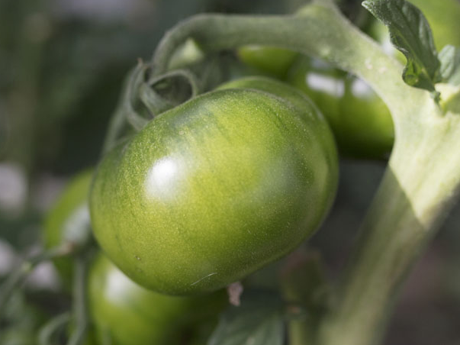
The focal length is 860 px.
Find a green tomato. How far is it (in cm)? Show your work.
Position in the image: (215, 188)
Edges: (101, 246), (329, 133)
Apparent size = sqrt((329 - 101)^2 + (246 - 133)^2) = 254 px
Real size ≈ 6.3 cm
Distance from the camera = focal length * real size / apparent size = 860 * 6.3 / 254 = 21.3 cm
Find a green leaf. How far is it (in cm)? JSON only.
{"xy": [409, 39], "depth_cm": 21.8}
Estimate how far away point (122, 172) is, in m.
0.221
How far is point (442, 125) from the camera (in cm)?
21.9
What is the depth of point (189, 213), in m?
0.208
